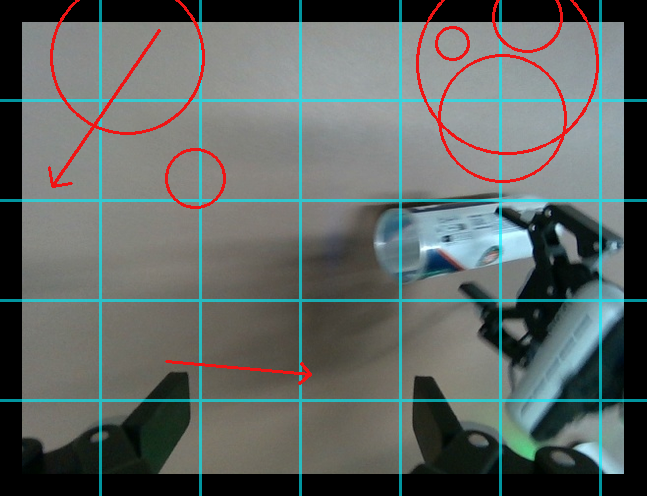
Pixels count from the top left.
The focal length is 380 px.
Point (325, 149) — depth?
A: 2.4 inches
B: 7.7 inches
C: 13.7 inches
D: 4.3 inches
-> C
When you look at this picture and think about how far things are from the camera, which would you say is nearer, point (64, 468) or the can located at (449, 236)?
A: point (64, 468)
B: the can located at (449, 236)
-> A
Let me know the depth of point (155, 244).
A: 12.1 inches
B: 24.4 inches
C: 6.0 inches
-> A
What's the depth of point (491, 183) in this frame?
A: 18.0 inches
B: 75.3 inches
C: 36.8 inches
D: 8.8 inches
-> A
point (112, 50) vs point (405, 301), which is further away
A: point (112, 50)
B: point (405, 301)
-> B
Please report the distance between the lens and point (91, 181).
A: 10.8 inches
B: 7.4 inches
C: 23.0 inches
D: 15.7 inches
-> A
